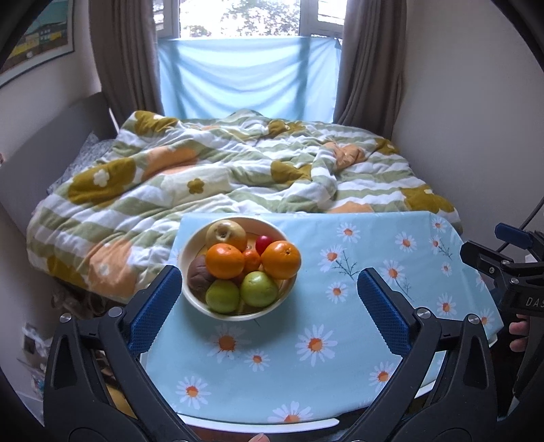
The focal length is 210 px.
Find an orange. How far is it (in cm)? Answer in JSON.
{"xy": [282, 261], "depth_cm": 29.1}
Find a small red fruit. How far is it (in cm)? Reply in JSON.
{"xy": [261, 241], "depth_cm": 36.8}
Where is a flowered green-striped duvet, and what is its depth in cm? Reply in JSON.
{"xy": [104, 232], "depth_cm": 58.8}
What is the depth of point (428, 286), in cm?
31.7
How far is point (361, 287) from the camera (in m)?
0.105
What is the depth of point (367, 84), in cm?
115.0
